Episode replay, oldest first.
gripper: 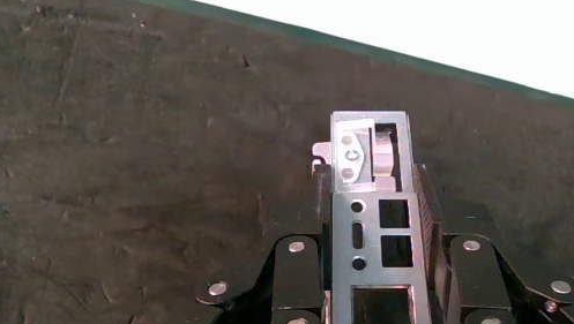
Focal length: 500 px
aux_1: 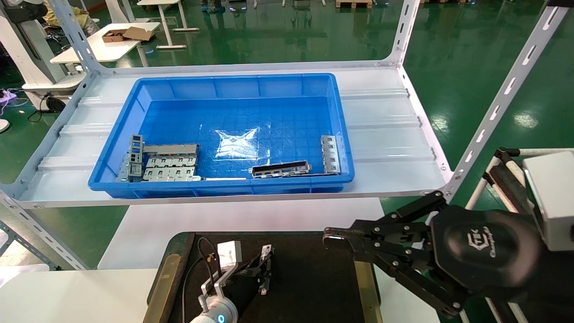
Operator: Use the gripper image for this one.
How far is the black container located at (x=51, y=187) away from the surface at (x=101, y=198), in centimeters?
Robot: 1.4 centimetres
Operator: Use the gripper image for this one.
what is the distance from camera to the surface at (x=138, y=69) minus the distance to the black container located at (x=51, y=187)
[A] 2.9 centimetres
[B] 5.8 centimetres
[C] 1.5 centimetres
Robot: [A] 2.9 centimetres
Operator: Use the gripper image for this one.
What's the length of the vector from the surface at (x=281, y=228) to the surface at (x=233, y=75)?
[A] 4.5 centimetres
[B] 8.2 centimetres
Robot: [B] 8.2 centimetres
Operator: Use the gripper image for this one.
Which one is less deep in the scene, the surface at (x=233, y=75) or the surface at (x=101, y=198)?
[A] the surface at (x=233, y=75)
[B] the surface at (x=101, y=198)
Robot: [B] the surface at (x=101, y=198)
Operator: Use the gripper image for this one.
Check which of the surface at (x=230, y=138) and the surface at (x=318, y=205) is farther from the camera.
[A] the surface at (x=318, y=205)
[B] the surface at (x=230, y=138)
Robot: [B] the surface at (x=230, y=138)
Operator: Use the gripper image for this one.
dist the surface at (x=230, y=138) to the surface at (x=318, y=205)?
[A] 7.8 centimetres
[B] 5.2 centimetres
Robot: [B] 5.2 centimetres
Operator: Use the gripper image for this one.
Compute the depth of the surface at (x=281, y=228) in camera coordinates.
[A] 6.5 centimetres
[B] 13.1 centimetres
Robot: [B] 13.1 centimetres
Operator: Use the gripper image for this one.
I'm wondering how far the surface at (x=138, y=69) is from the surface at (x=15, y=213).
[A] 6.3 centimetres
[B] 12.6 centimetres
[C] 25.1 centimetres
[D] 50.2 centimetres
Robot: [A] 6.3 centimetres
